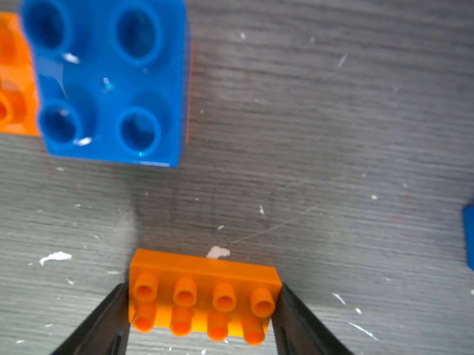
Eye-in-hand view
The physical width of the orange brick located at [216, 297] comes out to 30 millimeters.
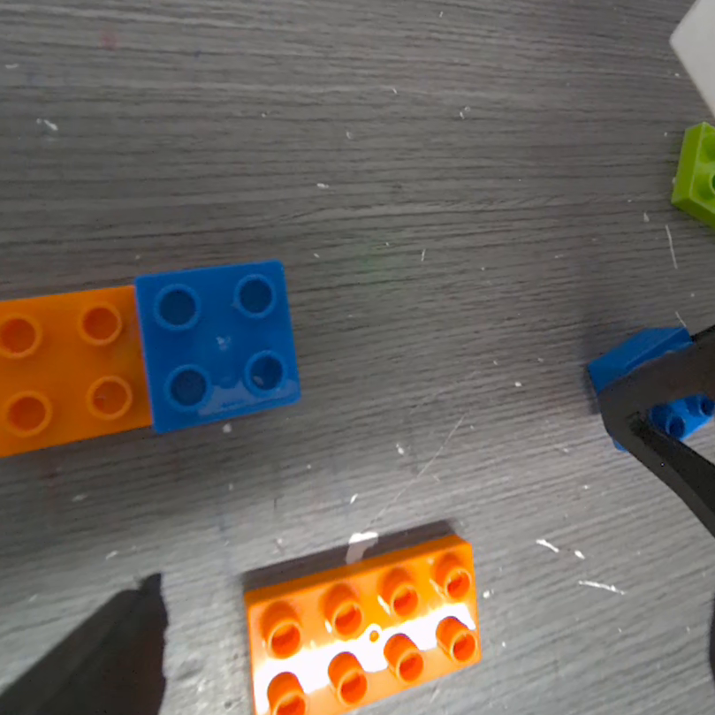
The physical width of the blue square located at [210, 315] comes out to 31 millimeters.
